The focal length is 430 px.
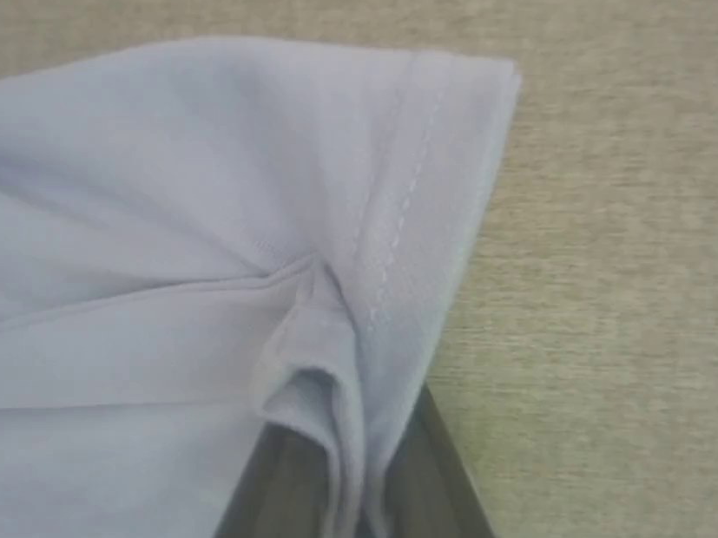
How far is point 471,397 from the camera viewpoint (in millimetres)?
110

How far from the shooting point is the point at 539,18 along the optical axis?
0.10 m

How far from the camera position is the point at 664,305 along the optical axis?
0.344 ft

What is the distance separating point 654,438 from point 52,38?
0.18 m

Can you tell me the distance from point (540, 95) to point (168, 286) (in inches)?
4.06

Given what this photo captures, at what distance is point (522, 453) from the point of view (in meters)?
0.11

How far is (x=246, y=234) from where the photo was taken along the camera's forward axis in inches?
4.24

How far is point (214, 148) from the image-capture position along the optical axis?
0.342 ft

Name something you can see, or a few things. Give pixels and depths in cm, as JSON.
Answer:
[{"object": "garment", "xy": [43, 251], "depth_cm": 11.0}]

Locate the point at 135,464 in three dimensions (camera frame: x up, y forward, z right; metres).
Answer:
(-0.056, 0.117, -0.064)

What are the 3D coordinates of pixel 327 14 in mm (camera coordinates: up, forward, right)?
(61, 102, -7)

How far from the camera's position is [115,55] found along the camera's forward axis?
101 millimetres

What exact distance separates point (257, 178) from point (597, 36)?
8.6 centimetres

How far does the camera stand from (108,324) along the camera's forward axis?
0.371ft

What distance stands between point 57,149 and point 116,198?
19 mm
